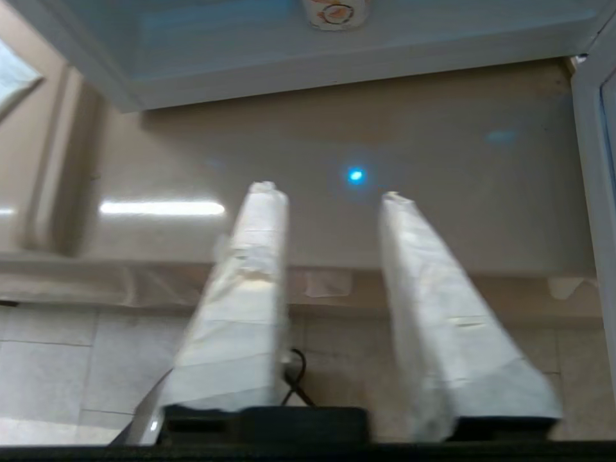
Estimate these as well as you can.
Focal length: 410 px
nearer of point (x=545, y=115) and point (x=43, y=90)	Point (x=545, y=115)
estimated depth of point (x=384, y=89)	32.5 centimetres
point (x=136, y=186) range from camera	33.7 centimetres
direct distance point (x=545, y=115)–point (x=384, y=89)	11.6 centimetres
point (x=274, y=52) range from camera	29.0 centimetres
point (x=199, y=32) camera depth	30.1 centimetres
